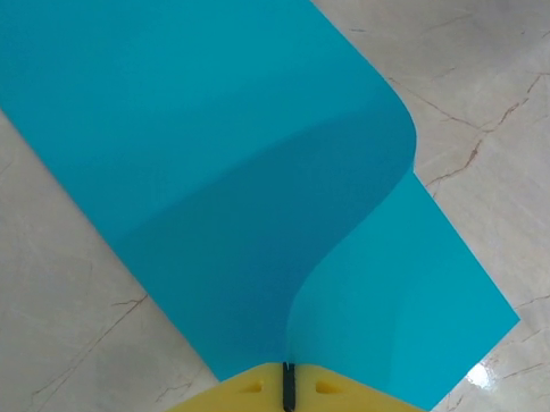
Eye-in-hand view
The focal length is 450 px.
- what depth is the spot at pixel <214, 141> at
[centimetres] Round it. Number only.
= 14
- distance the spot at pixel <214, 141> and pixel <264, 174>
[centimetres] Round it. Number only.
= 2
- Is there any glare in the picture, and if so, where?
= Yes, a bright spot at the lower right
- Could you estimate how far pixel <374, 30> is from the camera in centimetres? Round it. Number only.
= 16
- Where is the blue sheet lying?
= It is on a pale, veined, marble-look surface.
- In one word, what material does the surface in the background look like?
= Marble
